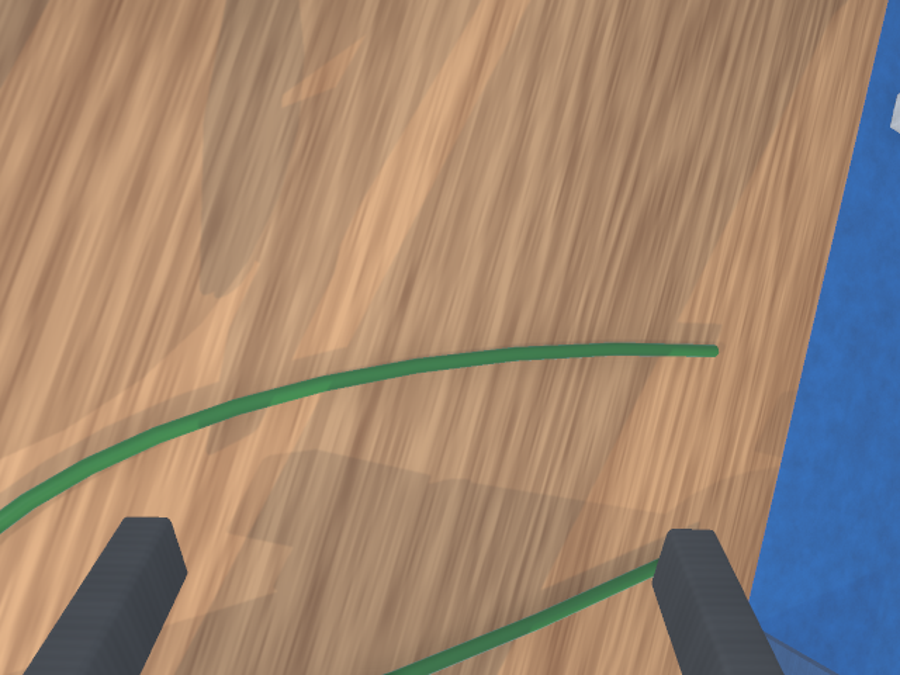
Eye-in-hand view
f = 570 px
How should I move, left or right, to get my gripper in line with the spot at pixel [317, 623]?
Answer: Measured against the claw, the spot at pixel [317, 623] lies left.
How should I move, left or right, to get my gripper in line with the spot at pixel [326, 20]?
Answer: Measured against the claw, the spot at pixel [326, 20] lies left.
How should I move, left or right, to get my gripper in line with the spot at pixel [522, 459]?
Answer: Measured against the claw, the spot at pixel [522, 459] lies right.
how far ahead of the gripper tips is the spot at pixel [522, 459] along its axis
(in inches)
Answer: The along-axis distance from the fingertips to the spot at pixel [522, 459] works out to 1.6 in.
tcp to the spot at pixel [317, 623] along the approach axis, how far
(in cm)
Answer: For the fingertips to be even with the spot at pixel [317, 623], the arm must advance 0.8 cm.
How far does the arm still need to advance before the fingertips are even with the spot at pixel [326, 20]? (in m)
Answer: The forward distance from the fingertips along the gripper's pointing direction to the spot at pixel [326, 20] is 0.078 m.
